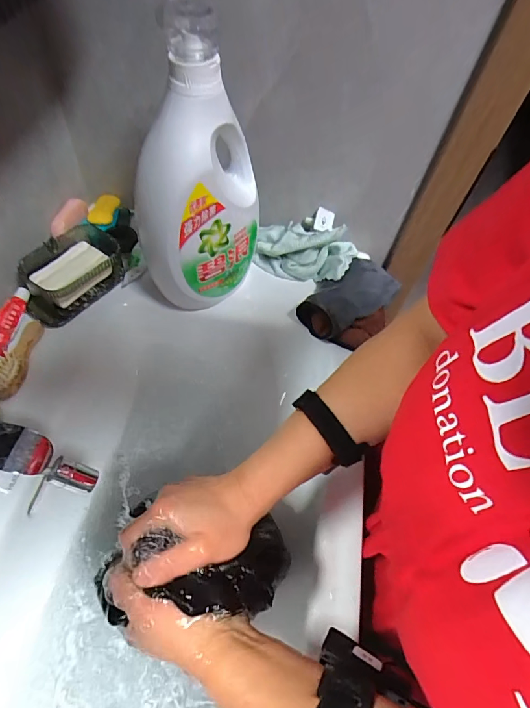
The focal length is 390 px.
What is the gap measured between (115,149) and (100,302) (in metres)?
0.280

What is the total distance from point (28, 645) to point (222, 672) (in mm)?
300

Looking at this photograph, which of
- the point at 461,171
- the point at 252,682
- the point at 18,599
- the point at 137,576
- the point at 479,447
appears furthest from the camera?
the point at 461,171

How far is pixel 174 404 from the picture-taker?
0.601m

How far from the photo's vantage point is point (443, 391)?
0.734 feet

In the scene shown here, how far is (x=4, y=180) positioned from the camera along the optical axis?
54.2cm

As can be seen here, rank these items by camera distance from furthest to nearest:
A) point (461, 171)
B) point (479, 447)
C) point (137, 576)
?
1. point (461, 171)
2. point (137, 576)
3. point (479, 447)

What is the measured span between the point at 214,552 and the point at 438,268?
0.283 metres

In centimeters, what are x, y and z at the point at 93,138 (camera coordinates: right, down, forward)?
(-28.3, -35.3, 65.4)

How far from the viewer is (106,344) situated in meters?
0.577

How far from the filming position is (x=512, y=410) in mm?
187

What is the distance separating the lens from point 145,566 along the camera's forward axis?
298mm

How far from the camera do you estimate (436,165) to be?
1.844 ft

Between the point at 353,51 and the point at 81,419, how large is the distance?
2.161 feet

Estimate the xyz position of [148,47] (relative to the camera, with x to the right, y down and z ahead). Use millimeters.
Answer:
(-141, -368, 487)

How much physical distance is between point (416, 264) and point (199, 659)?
64.5 cm

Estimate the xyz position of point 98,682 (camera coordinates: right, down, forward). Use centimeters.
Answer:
(-18.5, 36.4, 40.9)

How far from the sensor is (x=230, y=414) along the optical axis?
0.610 m

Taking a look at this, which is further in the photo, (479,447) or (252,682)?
(252,682)

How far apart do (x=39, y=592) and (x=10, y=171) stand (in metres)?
0.561

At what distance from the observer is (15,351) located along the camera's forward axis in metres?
0.509

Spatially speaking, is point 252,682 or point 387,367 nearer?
point 252,682

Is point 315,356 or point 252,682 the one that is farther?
point 315,356
